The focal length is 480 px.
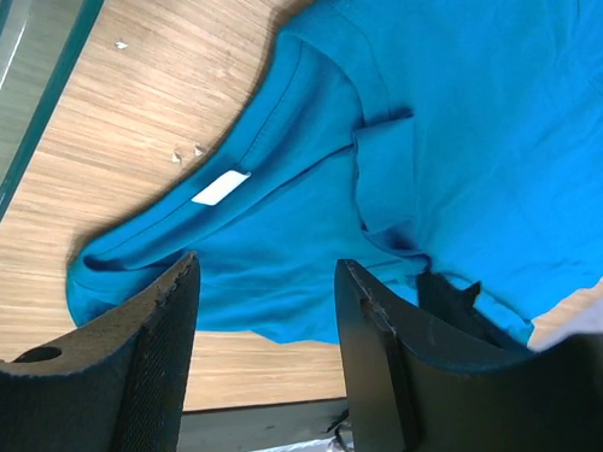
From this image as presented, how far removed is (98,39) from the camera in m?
0.164

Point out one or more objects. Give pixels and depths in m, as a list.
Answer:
- white label (221, 187): 0.233 m
- shirt (473, 117): 0.284 m

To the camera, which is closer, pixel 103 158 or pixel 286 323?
pixel 103 158

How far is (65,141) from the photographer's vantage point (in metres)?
0.189

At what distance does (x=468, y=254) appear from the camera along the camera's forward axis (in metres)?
0.429

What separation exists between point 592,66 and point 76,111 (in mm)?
297

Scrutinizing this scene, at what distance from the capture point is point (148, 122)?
0.198 m

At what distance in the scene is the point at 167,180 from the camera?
0.739ft

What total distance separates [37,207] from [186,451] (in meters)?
0.385

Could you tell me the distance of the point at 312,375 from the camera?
49.8 centimetres

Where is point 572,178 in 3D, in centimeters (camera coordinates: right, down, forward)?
(22.6, -4.0, 40.1)

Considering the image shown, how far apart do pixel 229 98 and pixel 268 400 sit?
37.9cm

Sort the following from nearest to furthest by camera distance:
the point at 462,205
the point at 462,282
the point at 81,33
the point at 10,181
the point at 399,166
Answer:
the point at 81,33, the point at 10,181, the point at 399,166, the point at 462,205, the point at 462,282

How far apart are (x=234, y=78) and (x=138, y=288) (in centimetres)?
12.9

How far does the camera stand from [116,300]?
25.7cm

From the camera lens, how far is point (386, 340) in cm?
8.4

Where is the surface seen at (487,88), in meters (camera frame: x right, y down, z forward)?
(0.106, -0.078, 0.270)

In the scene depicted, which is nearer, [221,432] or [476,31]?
[476,31]
